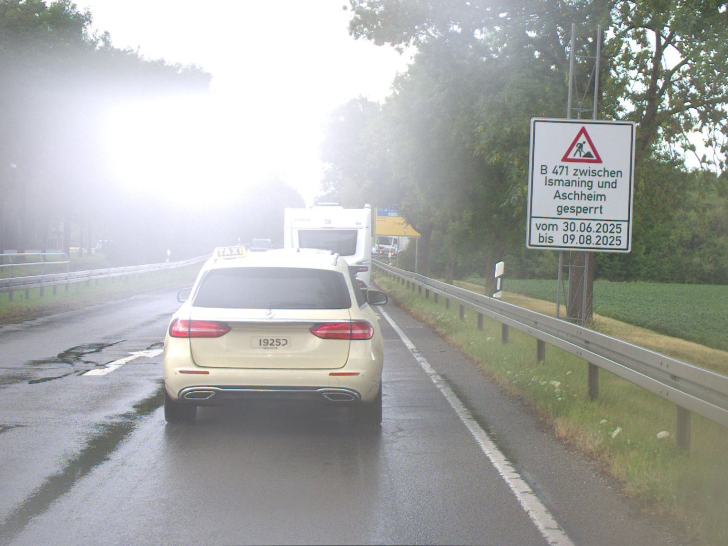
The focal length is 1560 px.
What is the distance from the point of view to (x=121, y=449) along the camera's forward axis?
11.8 metres

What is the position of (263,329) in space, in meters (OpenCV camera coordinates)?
(-0.79, 0.44, 12.20)

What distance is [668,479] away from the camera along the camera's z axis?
9.52 metres

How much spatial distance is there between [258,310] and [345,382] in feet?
2.85

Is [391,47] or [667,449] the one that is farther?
[391,47]

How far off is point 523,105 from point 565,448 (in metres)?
21.2

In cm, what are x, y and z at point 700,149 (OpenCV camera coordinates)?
(718, -261, 3329)

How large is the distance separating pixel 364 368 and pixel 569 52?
26826mm

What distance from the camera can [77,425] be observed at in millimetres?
13472

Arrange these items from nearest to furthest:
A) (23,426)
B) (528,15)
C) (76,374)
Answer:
(23,426) < (76,374) < (528,15)

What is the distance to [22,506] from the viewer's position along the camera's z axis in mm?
9084

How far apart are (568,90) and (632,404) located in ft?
64.2

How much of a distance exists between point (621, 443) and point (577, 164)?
62.4 feet

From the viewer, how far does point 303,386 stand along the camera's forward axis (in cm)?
1210

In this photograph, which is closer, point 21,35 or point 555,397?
point 555,397

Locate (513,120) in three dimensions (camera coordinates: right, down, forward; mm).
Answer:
(3023, -3045, 31429)

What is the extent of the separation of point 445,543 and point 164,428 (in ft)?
14.3

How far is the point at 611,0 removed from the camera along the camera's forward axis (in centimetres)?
3649

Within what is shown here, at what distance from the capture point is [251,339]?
1222cm

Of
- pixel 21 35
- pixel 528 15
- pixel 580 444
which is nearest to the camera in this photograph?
pixel 580 444

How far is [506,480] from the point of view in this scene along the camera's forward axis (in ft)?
33.7

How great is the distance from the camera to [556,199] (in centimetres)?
2987
